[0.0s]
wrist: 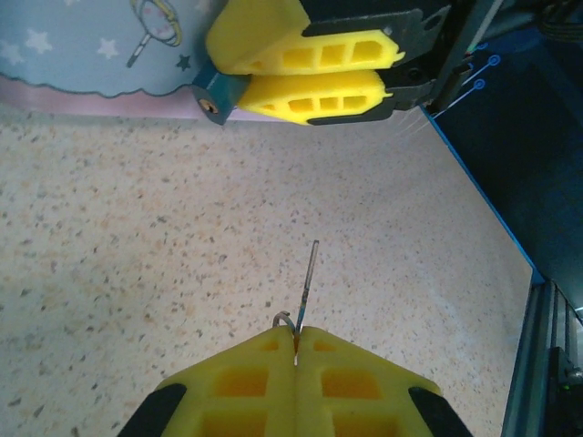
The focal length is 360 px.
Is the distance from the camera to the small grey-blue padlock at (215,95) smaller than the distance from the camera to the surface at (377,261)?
yes
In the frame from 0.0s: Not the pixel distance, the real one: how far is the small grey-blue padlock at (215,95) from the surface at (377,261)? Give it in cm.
It comes to 20.9 cm.
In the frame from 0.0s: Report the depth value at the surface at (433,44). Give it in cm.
It's about 12.8 cm away.
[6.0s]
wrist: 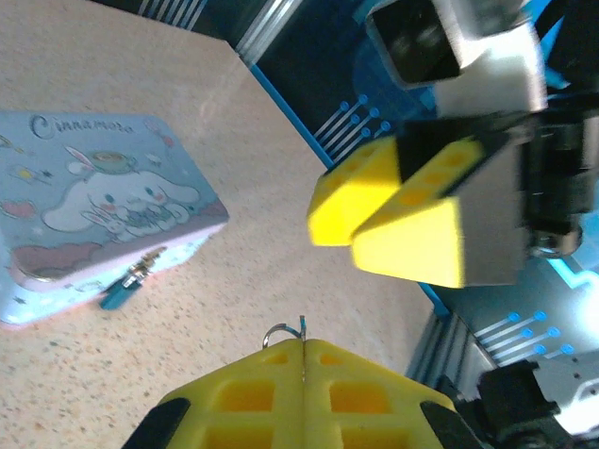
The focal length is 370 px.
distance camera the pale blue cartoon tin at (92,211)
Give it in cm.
About 24.7 cm from the camera.
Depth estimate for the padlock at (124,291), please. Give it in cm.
Maybe 29.1 cm.
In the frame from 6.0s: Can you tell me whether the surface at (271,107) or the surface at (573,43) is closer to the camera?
Looks like the surface at (573,43).
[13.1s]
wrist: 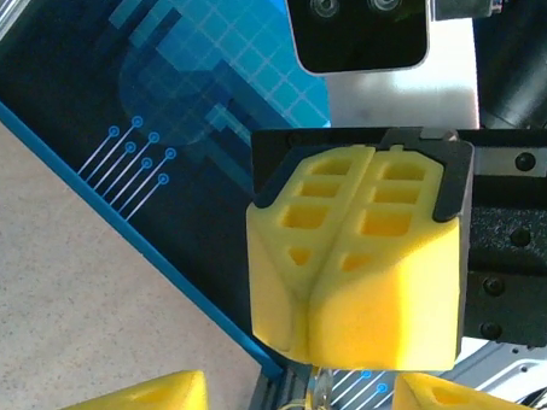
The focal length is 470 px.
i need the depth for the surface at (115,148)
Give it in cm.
Roughly 77.8 cm from the viewpoint.
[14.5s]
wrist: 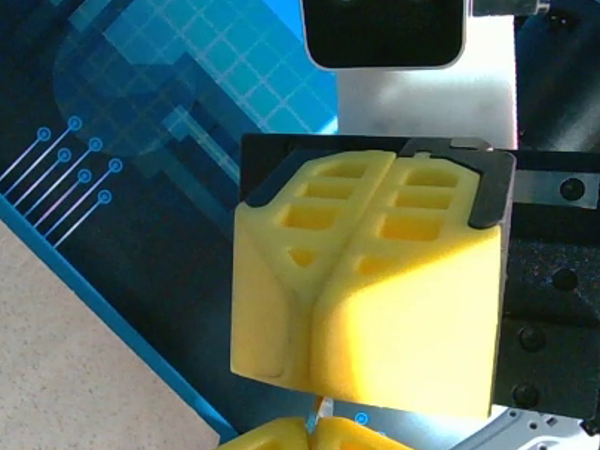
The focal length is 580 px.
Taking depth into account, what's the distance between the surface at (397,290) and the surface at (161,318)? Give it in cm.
About 71.1 cm, straight-line.
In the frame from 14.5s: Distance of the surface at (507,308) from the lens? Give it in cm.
Depth: 15.0 cm.
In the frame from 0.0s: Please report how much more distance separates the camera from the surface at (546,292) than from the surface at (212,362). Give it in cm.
52.0 cm.
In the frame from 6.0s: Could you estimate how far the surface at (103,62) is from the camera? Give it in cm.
Roughly 47.2 cm from the viewpoint.
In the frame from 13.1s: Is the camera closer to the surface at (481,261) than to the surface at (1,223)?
yes
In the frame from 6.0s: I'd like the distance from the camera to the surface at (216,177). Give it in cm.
Close to 48.8 cm.
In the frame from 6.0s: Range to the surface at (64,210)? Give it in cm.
Somewhere near 23.3 cm.
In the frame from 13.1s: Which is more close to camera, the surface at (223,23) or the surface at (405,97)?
The surface at (405,97) is closest.
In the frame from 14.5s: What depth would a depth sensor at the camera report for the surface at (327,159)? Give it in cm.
Depth: 13.3 cm.
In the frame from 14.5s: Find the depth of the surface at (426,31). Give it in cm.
The surface at (426,31) sits about 14.5 cm away.
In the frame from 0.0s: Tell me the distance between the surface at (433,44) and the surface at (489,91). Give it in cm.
Straight line: 60.5 cm.
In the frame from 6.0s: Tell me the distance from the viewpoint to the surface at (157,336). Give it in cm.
I'd estimate 30.6 cm.
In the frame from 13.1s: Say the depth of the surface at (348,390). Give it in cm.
Maybe 76.8 cm.
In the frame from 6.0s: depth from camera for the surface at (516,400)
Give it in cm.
About 39.8 cm.
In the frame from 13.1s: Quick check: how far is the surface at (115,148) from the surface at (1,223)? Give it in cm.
Looks like 26.8 cm.
